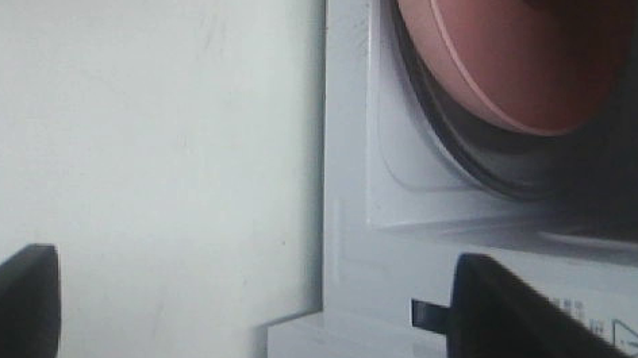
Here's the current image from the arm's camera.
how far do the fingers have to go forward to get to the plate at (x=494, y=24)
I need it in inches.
9.1 inches
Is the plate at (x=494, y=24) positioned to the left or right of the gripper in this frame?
Right
